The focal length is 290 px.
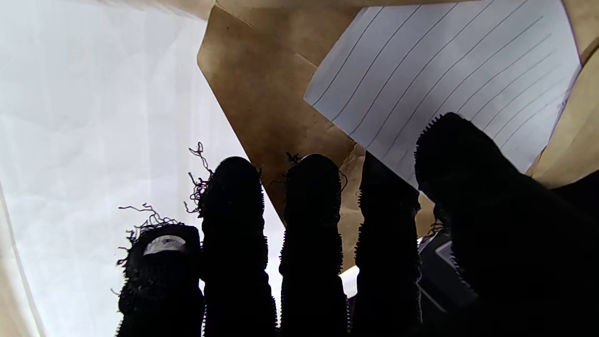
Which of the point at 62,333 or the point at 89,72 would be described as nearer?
the point at 89,72

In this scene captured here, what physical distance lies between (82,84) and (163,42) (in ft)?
0.366

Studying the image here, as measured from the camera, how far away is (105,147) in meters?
0.400

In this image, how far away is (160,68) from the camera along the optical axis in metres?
0.388

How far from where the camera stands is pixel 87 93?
36.3cm

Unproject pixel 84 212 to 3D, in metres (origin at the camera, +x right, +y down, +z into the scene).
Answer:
(-0.316, 0.065, 0.426)

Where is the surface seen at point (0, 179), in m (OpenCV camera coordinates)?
(-0.378, 0.013, 0.363)

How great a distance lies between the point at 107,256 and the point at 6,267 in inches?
4.90

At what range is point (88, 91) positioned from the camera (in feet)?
1.192

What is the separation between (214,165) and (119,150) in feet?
0.462

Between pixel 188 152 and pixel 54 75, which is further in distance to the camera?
pixel 188 152

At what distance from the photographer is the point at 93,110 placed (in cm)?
37.5

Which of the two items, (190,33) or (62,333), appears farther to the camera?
(62,333)

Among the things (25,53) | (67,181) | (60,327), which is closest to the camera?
(25,53)

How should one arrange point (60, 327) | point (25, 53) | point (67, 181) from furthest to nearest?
point (60, 327) → point (67, 181) → point (25, 53)

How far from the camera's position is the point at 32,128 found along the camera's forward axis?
0.354 metres

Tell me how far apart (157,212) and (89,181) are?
4.34 inches

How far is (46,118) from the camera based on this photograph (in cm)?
35.6

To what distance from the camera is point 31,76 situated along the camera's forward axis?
33.3 cm

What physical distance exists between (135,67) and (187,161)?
0.505 ft

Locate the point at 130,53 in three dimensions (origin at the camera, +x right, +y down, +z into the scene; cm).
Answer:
(-21.4, -14.6, 36.6)

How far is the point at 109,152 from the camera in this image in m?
0.405

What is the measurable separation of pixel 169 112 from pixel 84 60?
0.112 meters
